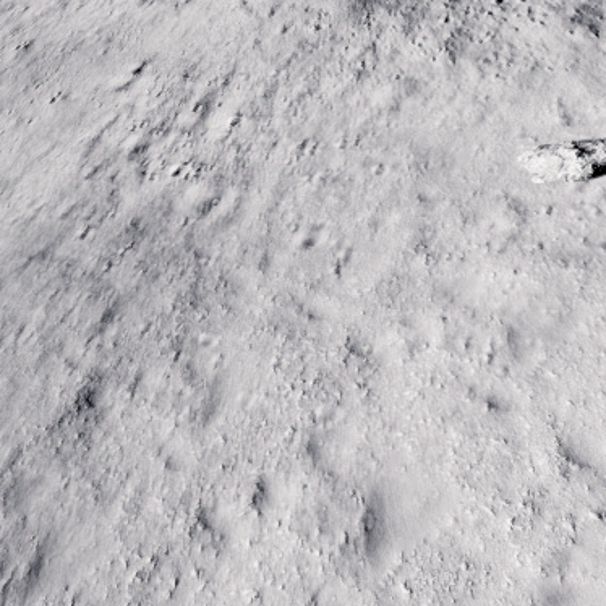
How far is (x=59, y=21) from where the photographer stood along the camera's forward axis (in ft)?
85.6

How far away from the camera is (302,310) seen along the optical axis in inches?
450

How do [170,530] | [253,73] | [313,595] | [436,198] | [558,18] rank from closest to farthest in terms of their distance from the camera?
1. [313,595]
2. [170,530]
3. [436,198]
4. [558,18]
5. [253,73]

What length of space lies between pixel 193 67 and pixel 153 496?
16928 mm

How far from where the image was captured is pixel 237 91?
1846cm

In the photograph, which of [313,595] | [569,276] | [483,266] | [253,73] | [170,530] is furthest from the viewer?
[253,73]

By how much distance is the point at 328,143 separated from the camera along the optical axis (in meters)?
15.2

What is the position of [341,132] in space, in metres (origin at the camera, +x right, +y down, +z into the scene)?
(1.11, -5.06, 15.40)

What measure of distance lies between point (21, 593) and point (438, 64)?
1703 centimetres

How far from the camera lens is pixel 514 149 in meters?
12.9

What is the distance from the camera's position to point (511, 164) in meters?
12.7

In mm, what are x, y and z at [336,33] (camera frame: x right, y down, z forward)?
(1212, -9990, 19247)

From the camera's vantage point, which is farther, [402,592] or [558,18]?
[558,18]

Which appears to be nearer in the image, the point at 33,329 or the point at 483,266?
the point at 483,266

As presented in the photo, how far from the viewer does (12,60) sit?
24050 mm

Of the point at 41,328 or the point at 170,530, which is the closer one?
the point at 170,530

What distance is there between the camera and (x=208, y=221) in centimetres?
1440

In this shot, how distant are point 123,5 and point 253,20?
28.3 feet

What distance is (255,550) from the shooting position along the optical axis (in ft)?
26.9

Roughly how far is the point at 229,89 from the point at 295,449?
559 inches

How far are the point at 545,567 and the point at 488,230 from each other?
6879 mm

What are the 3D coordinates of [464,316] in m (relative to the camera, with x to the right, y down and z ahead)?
(3.09, 0.27, 10.08)

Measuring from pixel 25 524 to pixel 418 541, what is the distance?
714 centimetres
